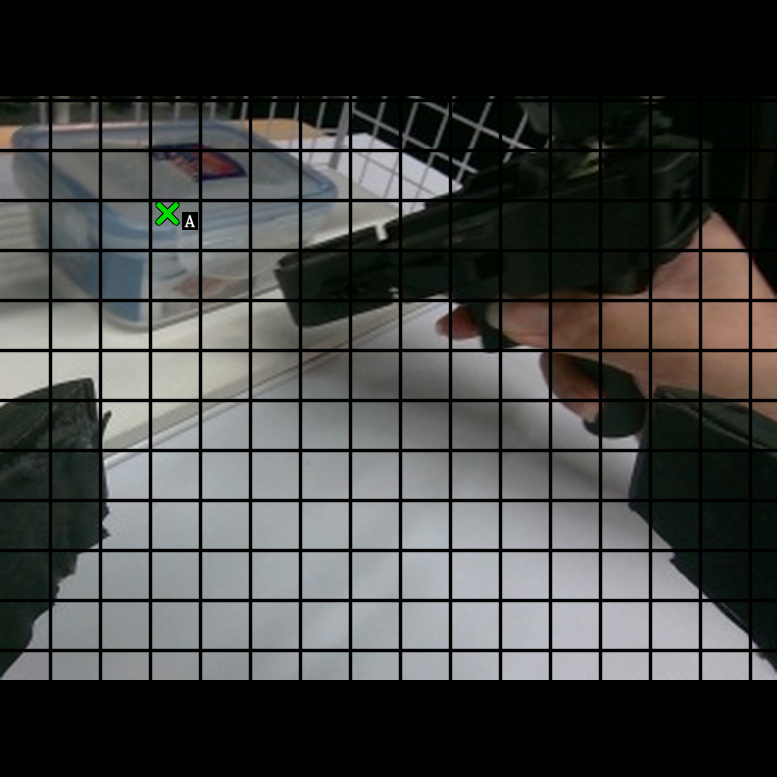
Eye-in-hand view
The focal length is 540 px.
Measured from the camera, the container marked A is 198 mm away.
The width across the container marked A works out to 129 mm.
